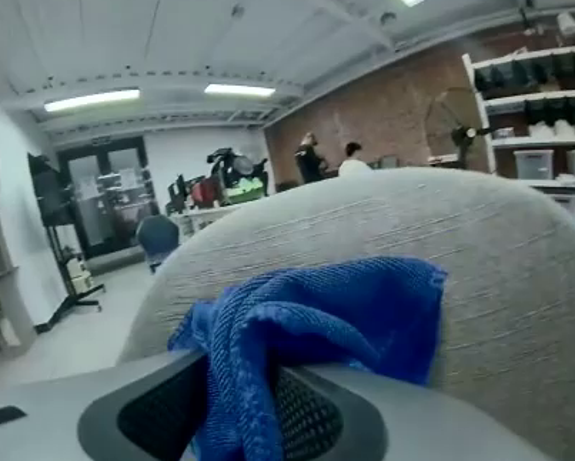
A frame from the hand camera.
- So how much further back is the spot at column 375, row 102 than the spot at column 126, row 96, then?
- 1.37 m
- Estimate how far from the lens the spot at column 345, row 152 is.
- 3.15 m
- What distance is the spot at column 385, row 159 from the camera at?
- 3.34 m
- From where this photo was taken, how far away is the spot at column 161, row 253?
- 1.93 m
